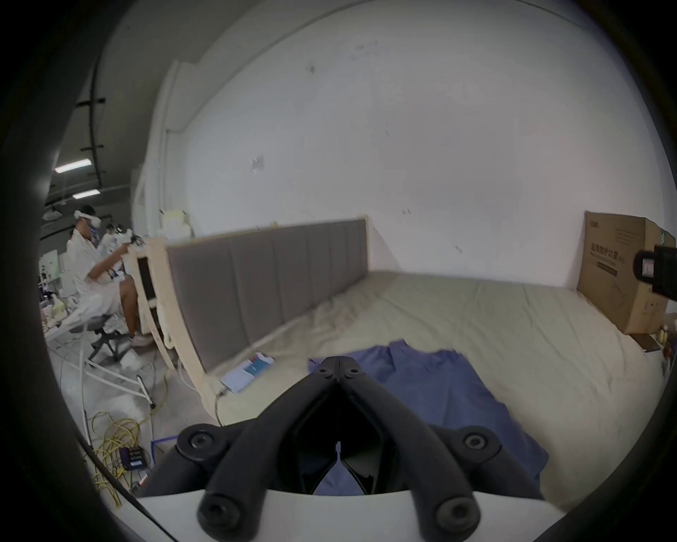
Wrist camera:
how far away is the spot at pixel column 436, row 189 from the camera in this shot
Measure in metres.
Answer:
around 1.033m
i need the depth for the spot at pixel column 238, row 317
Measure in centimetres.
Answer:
around 52.2cm
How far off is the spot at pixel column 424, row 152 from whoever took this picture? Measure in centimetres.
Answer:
around 99.9cm
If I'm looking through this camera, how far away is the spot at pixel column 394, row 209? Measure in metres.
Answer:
around 1.199m
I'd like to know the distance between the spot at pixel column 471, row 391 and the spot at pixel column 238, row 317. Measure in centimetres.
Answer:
around 63.2cm
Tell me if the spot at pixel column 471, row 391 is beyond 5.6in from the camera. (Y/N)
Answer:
Y
